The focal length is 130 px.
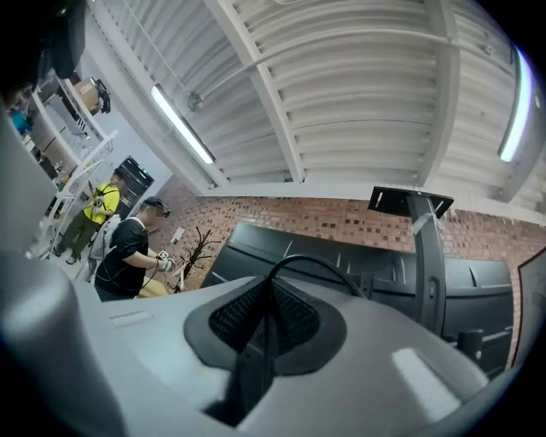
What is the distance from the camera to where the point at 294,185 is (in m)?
1.582

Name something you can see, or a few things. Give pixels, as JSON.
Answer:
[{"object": "cable", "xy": [306, 258]}]

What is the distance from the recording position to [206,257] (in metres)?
1.415

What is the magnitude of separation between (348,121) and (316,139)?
0.364 meters

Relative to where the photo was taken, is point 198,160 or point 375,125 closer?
point 375,125

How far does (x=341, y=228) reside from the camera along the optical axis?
102.1 cm

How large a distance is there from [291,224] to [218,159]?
168.6cm

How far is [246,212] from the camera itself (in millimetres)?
1629

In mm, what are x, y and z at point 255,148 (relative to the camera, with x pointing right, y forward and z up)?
(-220, 1604, 875)

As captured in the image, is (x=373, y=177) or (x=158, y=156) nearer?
(x=373, y=177)

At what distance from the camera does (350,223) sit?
3.318ft

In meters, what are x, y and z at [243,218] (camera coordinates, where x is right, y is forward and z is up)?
(-0.353, 1.581, -0.037)

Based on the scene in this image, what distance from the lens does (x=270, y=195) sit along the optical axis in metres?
1.637

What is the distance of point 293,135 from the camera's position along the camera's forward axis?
1.258 meters

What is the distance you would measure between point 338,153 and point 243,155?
1266 millimetres

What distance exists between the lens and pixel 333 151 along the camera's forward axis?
1239 mm

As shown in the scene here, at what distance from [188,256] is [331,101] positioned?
237.4 centimetres
